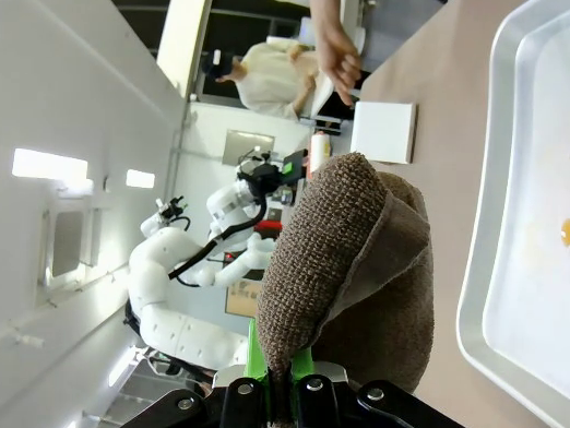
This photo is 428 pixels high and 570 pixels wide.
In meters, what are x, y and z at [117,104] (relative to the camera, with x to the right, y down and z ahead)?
(-1.541, -1.026, 3.385)

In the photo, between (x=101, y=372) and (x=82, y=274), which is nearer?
(x=82, y=274)

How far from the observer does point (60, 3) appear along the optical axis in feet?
6.93

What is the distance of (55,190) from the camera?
2540 mm

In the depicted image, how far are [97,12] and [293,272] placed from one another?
10.950ft

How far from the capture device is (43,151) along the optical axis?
230.4cm

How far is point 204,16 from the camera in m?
4.79

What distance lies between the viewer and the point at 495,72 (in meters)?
0.37

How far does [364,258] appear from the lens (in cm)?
12.1

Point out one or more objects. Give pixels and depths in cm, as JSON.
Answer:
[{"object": "cloth", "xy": [352, 270], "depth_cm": 12.0}]

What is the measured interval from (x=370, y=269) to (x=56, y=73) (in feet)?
9.35

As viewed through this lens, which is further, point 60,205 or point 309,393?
point 60,205

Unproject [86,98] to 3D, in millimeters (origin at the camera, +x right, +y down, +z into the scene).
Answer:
(-1558, -923, 2808)

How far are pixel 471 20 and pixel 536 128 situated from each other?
0.24m

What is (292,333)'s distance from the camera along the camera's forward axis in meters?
0.12

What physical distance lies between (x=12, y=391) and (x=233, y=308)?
187.2cm

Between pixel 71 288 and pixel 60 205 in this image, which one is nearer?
pixel 60 205

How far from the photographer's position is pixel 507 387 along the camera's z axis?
27.9 centimetres
